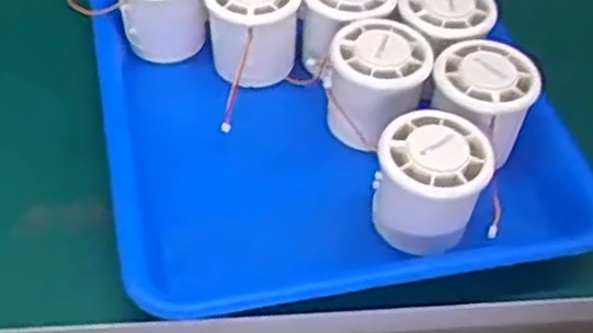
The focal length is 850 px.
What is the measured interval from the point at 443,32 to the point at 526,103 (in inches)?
2.63

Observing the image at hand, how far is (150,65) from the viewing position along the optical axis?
0.54m

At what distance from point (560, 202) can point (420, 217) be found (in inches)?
2.97

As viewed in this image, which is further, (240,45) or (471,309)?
(240,45)

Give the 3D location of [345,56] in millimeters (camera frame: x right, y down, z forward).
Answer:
(27, -60, 468)

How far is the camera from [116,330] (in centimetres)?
41.9

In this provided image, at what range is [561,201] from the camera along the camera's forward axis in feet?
1.44

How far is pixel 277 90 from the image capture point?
52.8 centimetres

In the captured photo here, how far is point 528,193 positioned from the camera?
1.441 feet

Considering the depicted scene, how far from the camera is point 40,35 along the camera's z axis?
1.790ft

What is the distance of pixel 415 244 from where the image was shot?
44.0 centimetres

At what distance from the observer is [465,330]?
1.468ft

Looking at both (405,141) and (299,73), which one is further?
(299,73)

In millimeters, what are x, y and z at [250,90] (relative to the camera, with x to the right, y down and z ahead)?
(-28, -47, 526)

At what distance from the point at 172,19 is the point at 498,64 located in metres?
0.20

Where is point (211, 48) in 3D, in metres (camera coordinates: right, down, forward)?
(-0.054, -0.075, 0.540)

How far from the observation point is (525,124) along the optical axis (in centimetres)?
45.5

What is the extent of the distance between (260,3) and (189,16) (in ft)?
0.18

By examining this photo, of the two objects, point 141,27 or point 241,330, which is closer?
point 241,330

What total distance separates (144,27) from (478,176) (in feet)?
0.76

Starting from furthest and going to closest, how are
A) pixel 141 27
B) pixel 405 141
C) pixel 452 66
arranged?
pixel 141 27 > pixel 452 66 > pixel 405 141

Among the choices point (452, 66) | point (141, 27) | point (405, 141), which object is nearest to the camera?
point (405, 141)

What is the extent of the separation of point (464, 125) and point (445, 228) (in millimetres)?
53
